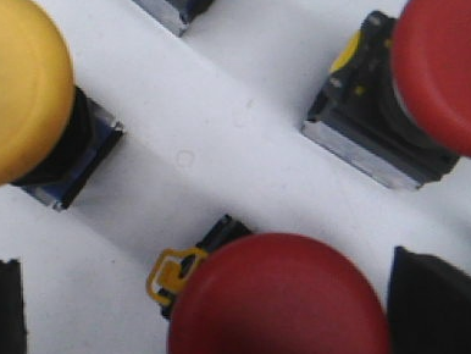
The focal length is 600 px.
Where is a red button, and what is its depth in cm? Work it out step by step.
Location: (280, 338)
Edge pixels: (168, 348), (388, 348)
Span in pixels = 388 - 168 = 220 px
Actual span ≈ 3.8 cm
Distance from the camera = focal length * actual span / span in pixels = 600 * 3.8 / 220 = 10.4 cm
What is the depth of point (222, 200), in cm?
17.9
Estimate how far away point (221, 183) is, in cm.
18.0
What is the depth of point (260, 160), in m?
0.181
